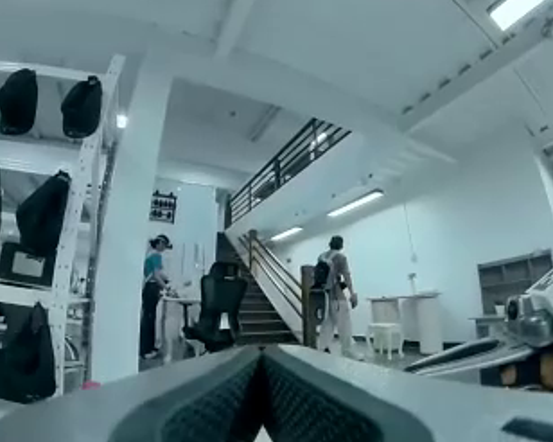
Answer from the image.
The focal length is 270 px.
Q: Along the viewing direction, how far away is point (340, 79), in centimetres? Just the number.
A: 227.7
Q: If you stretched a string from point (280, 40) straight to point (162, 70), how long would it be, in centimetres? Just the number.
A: 93.1
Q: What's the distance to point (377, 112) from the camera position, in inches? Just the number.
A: 101.9
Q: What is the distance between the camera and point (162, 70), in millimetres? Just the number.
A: 1620
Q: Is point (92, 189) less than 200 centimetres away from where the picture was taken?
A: yes
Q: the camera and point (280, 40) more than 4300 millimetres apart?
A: no
